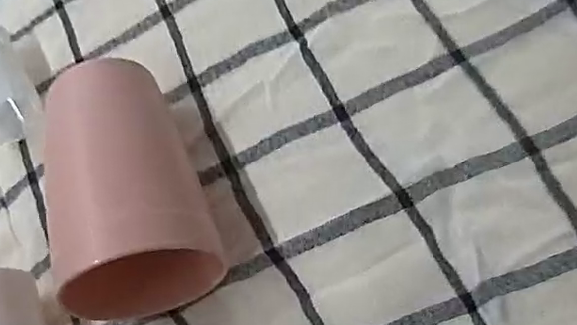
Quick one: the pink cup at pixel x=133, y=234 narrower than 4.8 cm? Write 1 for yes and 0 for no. 0
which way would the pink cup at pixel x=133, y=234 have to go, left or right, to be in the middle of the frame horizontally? Right
